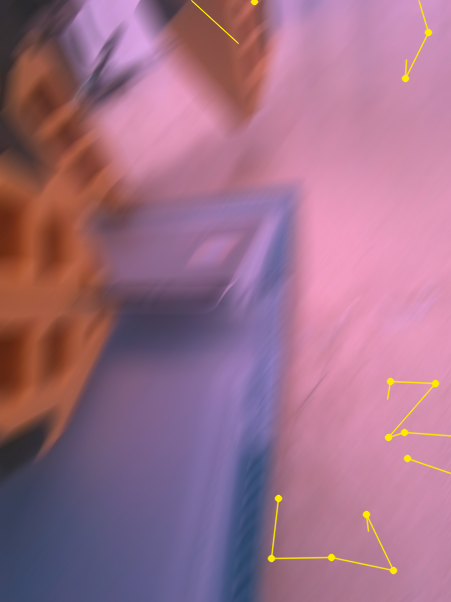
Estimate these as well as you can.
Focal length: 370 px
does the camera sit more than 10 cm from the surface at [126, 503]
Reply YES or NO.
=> NO
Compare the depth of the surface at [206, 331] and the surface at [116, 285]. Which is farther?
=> surface at [116, 285]
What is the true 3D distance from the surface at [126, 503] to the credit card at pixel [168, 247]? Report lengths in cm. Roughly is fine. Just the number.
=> 8
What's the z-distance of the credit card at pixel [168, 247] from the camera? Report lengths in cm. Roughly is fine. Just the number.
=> 13
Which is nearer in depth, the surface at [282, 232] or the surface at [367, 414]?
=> surface at [367, 414]
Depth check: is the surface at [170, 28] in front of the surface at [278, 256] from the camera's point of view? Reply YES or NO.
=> NO
